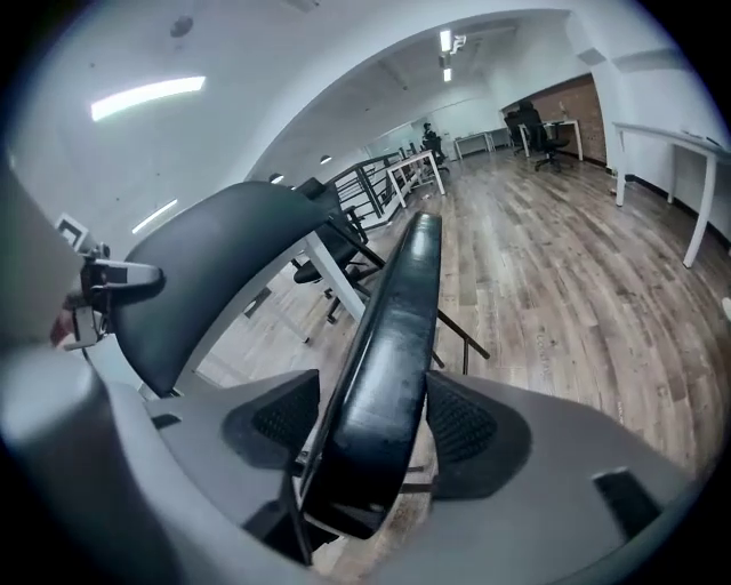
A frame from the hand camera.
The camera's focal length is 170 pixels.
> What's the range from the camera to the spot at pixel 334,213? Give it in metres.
1.49
